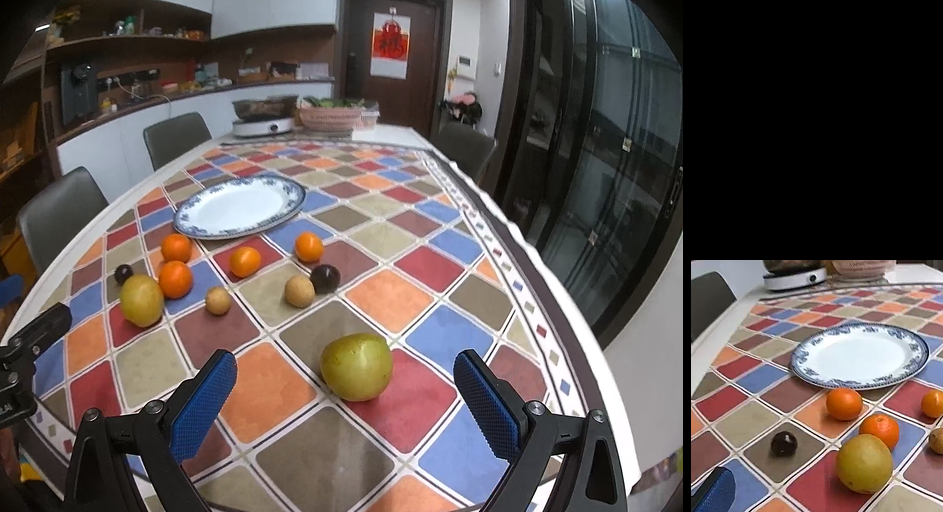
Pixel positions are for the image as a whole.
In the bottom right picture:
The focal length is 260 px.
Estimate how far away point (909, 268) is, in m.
1.100
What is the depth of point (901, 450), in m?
0.250
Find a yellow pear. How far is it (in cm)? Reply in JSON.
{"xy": [864, 464], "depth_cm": 19.5}
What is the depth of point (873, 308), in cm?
60.9
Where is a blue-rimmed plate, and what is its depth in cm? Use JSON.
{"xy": [802, 356], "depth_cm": 41.4}
